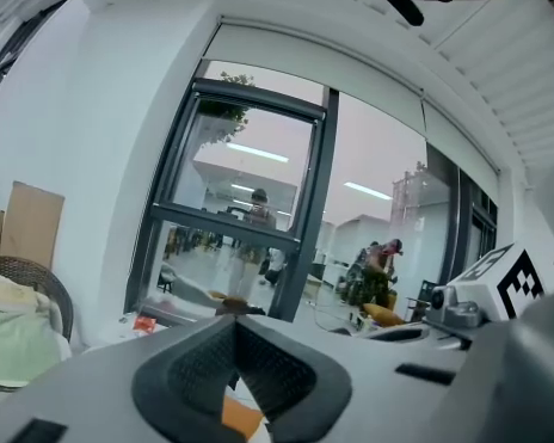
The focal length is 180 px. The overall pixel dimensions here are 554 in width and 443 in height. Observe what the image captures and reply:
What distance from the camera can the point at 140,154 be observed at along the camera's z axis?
0.648 meters

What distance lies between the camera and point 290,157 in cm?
109.0

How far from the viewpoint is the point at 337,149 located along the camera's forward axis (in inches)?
47.45

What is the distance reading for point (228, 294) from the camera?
1194mm

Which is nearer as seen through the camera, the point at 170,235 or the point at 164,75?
the point at 164,75

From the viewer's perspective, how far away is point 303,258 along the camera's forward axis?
38.95 inches

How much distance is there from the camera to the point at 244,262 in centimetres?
119.3

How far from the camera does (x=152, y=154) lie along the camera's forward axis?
743 millimetres

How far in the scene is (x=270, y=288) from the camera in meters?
1.191

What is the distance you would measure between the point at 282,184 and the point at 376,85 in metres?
1.094

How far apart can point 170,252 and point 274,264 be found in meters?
0.759

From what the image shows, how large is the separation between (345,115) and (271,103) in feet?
1.797

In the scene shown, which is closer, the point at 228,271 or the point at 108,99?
the point at 108,99

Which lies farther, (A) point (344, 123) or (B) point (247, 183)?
(A) point (344, 123)

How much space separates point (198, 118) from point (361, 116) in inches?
44.95

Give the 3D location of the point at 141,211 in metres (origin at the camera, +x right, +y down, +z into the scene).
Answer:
(-0.701, -0.057, 0.771)

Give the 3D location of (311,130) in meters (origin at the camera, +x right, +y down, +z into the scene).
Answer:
(0.234, -0.580, 1.118)

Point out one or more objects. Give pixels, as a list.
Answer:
- wicker chair [59, 294]
